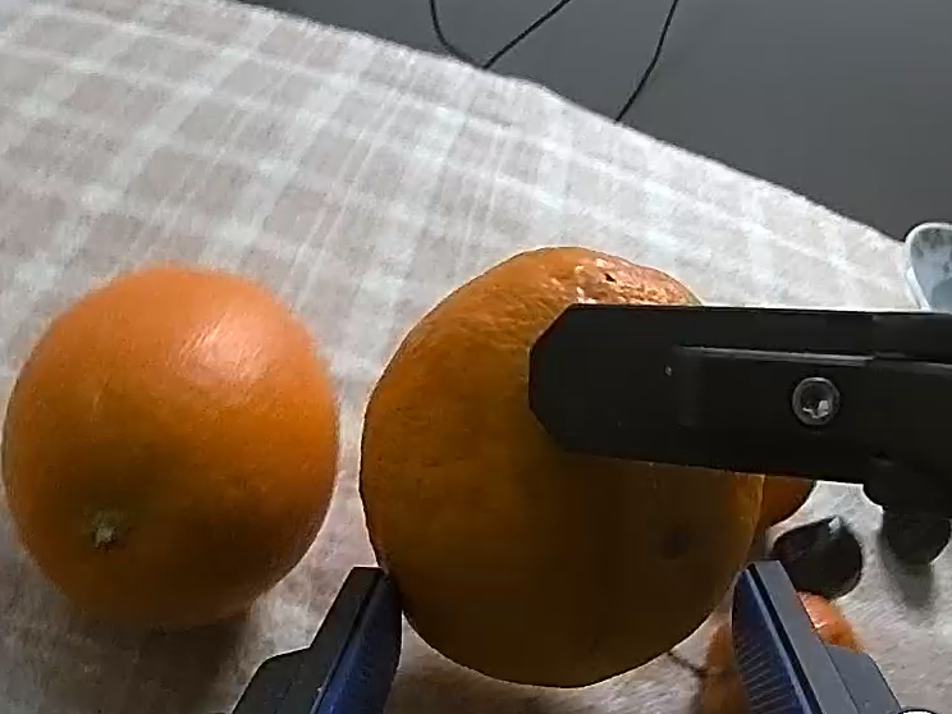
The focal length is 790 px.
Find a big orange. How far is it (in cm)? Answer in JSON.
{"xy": [532, 558], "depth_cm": 10.8}
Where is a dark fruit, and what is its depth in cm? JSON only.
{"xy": [824, 553], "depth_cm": 19.7}
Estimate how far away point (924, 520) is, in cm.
22.8
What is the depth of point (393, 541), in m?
0.114
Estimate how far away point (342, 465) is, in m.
0.182
